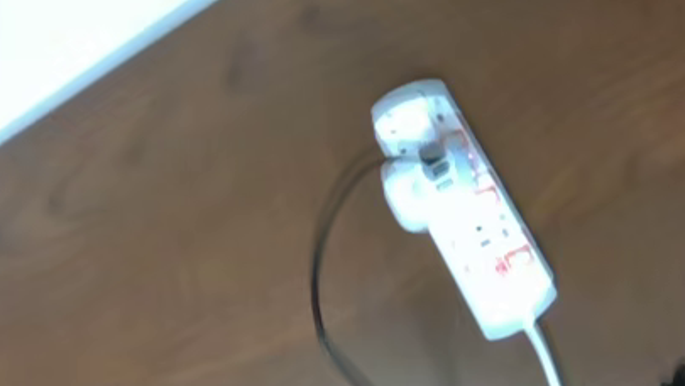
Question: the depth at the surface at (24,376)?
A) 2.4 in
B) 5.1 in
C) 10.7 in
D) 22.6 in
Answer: D)

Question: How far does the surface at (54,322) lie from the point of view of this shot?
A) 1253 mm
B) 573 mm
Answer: B)

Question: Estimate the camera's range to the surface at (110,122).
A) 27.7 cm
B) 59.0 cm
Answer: B)

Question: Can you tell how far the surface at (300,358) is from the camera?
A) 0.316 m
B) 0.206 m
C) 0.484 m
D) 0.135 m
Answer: C)

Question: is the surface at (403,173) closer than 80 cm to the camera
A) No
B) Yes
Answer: B)

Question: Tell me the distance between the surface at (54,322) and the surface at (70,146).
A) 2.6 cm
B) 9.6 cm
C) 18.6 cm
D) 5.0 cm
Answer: C)

